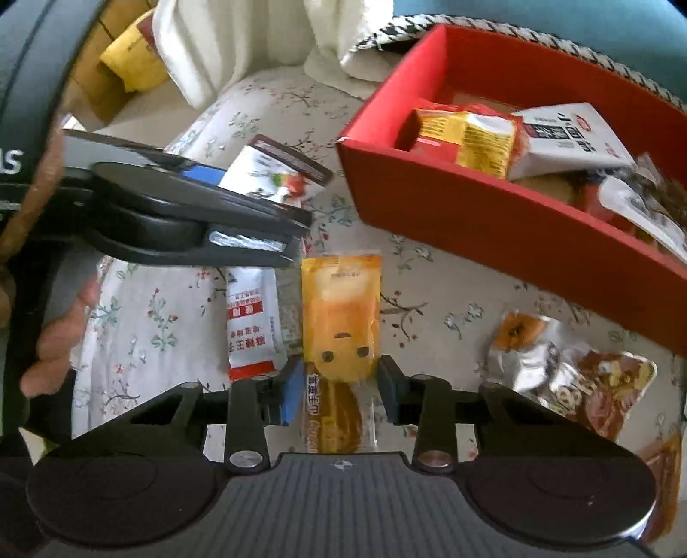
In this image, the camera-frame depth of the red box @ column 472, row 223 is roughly 14.6cm.
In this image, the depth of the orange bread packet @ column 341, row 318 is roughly 12.4cm.
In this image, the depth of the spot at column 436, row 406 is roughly 7.8cm.
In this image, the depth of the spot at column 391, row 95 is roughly 16.5cm.
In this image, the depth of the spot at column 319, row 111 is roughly 26.1cm.
